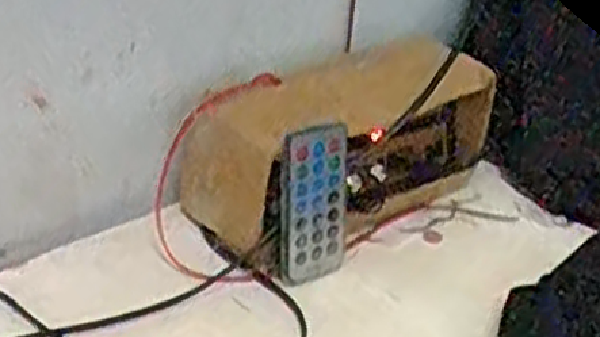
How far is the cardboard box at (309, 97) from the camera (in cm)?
56.9
